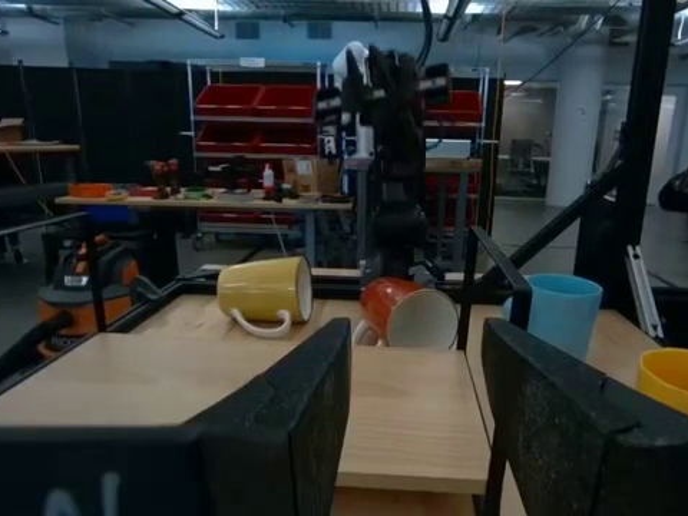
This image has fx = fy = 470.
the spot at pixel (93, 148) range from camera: 3.86 m
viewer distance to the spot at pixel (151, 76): 3.90 m
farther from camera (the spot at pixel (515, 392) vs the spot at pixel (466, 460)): the spot at pixel (466, 460)
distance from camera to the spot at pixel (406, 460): 0.32 m
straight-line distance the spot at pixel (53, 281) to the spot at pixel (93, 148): 1.87 m
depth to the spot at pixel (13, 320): 3.19 m
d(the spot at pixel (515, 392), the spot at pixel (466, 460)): 0.27 m
